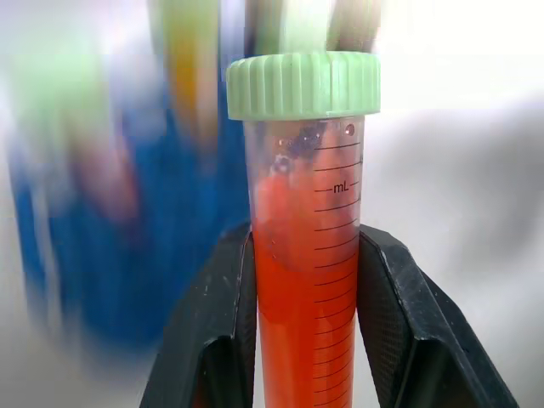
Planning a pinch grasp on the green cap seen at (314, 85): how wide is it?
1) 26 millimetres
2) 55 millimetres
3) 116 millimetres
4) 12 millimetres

4

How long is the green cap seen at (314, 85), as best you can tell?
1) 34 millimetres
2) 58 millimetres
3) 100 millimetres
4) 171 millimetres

1

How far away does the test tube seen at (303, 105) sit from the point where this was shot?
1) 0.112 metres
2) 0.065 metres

2

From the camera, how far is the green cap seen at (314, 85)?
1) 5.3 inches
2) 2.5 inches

2

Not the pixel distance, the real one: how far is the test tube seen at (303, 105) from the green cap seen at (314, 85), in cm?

0.4 centimetres

